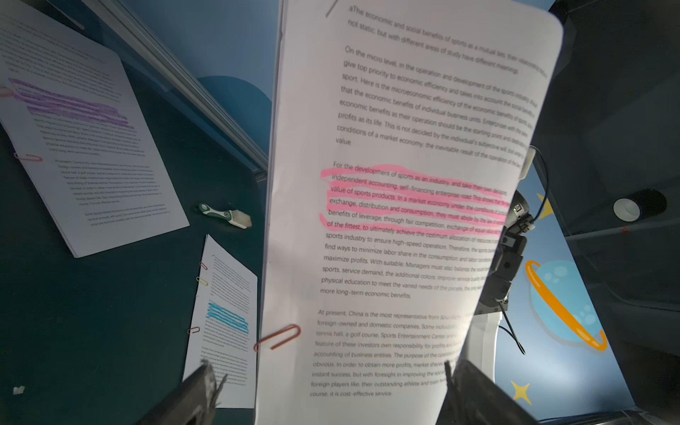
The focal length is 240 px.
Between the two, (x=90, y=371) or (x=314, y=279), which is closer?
(x=314, y=279)

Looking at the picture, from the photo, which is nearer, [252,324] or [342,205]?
[342,205]

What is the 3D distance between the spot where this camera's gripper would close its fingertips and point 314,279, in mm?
65

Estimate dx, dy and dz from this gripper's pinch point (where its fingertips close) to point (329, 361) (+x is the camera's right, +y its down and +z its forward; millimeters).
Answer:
(-4, 35, 73)

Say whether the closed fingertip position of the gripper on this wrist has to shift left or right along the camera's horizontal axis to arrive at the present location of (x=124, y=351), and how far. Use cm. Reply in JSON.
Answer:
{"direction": "left", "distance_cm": 25.9}

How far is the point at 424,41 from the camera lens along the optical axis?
13.6 cm

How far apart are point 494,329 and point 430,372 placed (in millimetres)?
245

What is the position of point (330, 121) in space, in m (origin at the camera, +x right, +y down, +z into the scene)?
(-0.003, -0.060, 0.139)

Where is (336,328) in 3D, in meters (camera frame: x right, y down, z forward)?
(0.001, 0.062, 0.163)

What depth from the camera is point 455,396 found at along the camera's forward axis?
0.092 meters

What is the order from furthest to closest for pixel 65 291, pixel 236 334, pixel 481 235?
pixel 236 334 > pixel 65 291 > pixel 481 235

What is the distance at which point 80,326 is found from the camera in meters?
0.257

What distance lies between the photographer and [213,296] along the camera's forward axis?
47.5 centimetres

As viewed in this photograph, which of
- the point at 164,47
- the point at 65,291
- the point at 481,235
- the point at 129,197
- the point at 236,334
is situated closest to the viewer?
the point at 481,235

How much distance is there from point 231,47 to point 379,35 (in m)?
0.460

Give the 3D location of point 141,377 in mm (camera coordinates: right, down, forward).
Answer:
(-246, 172, 301)

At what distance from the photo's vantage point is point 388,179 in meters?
0.142

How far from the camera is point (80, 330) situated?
256 mm

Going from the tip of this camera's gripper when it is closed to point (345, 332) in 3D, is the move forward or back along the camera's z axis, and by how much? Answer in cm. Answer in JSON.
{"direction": "forward", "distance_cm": 6.8}

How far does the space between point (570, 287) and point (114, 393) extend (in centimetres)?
109.1

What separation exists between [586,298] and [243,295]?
1.012m

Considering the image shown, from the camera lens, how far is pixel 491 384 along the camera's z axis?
78mm

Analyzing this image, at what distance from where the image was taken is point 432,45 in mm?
137

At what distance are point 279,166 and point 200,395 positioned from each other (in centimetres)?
10.8

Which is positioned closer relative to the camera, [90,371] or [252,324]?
[90,371]

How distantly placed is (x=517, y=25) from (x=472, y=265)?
0.139m

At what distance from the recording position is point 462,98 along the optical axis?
0.143m
